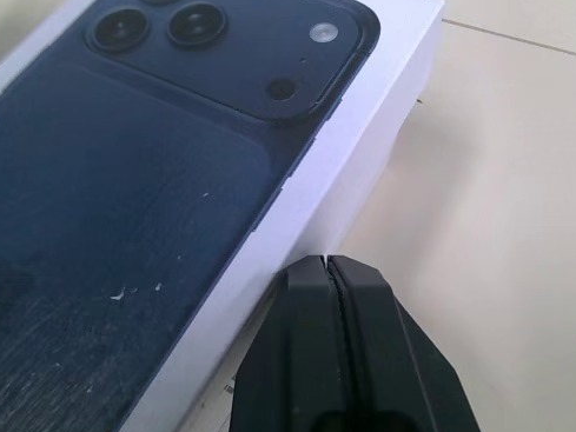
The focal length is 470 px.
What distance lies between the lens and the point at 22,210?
3.81 inches

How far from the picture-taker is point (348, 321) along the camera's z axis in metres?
0.070

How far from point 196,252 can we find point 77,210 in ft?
0.093

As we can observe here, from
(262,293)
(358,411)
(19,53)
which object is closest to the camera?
(358,411)

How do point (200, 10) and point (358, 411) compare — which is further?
point (200, 10)

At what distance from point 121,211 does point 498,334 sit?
4.34 inches

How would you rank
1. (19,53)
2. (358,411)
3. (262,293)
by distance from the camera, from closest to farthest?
(358,411)
(262,293)
(19,53)

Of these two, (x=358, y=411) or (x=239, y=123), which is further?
(x=239, y=123)

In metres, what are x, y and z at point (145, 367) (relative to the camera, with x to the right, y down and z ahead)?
(-0.024, 0.026, 0.078)

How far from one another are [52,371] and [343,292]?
0.172ft

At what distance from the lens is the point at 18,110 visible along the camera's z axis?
11.1 cm

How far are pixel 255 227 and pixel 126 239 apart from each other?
25 millimetres

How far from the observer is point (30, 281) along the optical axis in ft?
0.289

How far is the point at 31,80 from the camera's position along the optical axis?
115 millimetres

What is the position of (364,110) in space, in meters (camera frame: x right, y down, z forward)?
(0.016, -0.022, 0.100)

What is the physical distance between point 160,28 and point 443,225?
0.346 ft

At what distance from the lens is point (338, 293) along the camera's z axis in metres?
0.080

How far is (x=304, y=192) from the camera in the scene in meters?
0.092

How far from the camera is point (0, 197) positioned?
3.90 inches

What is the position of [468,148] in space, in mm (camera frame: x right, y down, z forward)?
(67, -25, 174)

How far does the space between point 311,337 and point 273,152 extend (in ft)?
0.144

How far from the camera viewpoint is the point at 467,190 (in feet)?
0.541
